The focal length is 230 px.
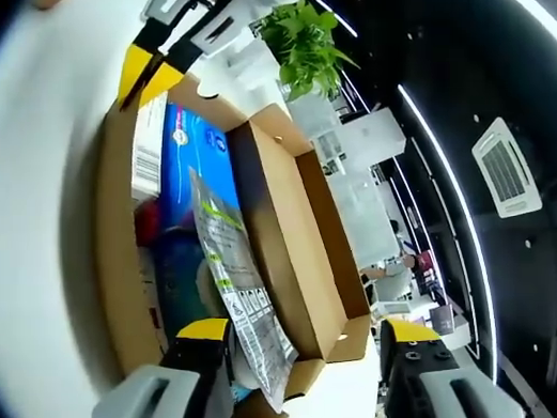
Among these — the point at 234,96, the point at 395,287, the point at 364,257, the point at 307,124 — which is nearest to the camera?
the point at 234,96

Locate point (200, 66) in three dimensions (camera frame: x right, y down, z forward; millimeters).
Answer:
(-181, -317, 409)

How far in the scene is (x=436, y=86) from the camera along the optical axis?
2287 millimetres

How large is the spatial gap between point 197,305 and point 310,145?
1.058 ft

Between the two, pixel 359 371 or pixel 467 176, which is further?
pixel 467 176

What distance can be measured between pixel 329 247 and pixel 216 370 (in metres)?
0.301

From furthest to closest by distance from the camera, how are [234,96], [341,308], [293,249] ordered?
[234,96] > [341,308] > [293,249]

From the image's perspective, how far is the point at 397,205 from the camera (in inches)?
174.40

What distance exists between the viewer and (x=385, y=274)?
2.421m

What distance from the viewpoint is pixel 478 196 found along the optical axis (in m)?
2.275

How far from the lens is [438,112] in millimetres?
2585

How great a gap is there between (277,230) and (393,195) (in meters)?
4.957

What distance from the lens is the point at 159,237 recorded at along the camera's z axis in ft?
0.505

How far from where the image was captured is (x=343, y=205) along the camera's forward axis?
104.1 cm

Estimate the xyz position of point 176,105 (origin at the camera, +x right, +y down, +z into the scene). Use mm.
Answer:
(-108, -109, 201)

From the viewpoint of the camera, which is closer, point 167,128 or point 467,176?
point 167,128

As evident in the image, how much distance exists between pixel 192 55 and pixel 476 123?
3.095m

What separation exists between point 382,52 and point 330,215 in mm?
4635

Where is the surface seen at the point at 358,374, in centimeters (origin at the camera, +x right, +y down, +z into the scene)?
(22.7, 49.3, 50.4)

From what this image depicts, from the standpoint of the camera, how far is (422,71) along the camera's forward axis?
7.982ft

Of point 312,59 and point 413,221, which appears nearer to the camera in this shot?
point 312,59

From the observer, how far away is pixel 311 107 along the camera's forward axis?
1730 millimetres

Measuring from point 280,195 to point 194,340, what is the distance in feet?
0.663
